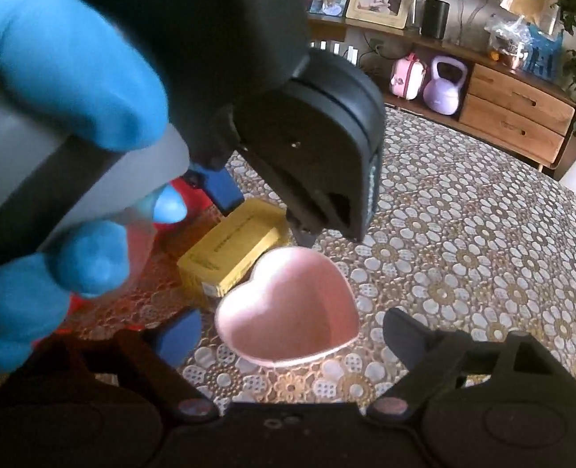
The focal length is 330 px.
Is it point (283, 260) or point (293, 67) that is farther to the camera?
point (283, 260)

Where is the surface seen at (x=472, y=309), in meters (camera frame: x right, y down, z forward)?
(0.121, 0.050, 0.189)

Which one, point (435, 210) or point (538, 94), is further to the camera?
point (538, 94)

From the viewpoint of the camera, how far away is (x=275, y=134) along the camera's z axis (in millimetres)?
86

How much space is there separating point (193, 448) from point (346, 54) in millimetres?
1818

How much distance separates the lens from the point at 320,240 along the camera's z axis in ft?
0.754

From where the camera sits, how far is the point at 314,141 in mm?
83

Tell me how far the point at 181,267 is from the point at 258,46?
13.2 cm

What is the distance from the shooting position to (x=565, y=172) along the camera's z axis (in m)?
1.110

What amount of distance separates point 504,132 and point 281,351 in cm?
148.3

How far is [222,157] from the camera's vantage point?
107mm

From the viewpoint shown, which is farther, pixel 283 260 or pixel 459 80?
pixel 459 80

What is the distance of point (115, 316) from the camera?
0.568 feet

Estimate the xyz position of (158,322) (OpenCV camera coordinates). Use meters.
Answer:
(-0.074, 0.050, 0.173)

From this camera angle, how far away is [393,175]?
299 mm

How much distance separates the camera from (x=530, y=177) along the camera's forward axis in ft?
1.083

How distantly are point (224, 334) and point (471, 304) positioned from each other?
0.157m

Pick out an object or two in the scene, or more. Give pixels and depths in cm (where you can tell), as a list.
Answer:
- blue glove [66, 78]
- pink heart-shaped dish [290, 304]: 17.8 cm
